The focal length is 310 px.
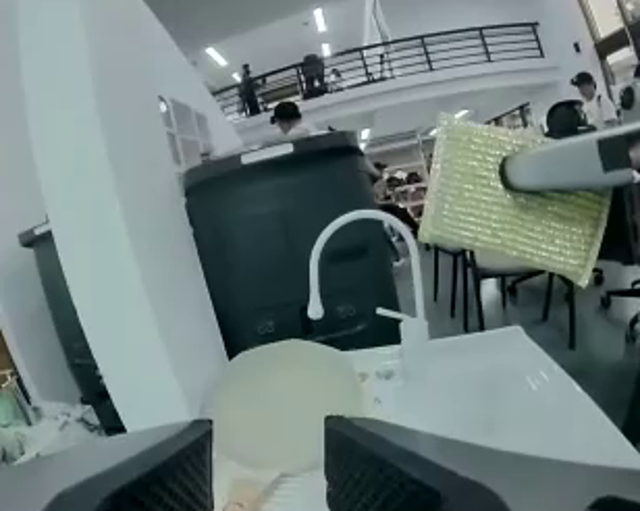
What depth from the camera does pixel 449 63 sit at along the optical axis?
553.3cm

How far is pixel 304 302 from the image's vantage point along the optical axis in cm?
85.6

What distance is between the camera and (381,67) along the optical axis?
18.541 ft

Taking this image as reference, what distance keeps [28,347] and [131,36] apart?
1.300 metres

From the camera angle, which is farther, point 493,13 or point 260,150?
point 493,13

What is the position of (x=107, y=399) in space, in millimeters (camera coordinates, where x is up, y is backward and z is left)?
(-588, -1016, 850)

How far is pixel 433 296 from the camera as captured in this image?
2.257m

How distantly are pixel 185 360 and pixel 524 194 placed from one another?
0.649 m

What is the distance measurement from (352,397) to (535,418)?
0.313 meters

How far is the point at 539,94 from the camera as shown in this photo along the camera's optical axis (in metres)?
5.484

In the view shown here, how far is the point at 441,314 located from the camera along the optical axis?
198.7 cm

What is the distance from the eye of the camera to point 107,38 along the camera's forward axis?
0.494 meters

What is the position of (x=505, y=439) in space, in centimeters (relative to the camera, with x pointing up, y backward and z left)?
(-28.1, -42.0, -29.9)

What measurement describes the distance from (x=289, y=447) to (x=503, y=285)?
5.981ft

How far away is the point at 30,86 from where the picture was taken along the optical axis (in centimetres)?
46.3

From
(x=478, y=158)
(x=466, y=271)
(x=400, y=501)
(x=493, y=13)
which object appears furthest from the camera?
(x=493, y=13)

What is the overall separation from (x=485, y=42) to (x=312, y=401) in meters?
7.227

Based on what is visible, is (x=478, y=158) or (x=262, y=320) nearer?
(x=478, y=158)

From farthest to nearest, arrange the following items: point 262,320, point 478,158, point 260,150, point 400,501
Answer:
point 262,320
point 260,150
point 478,158
point 400,501

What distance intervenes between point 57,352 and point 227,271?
106.1 centimetres

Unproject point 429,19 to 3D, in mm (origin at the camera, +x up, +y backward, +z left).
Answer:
(4505, -5224, -2198)

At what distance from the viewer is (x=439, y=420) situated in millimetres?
500

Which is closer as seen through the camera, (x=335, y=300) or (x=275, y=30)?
(x=335, y=300)
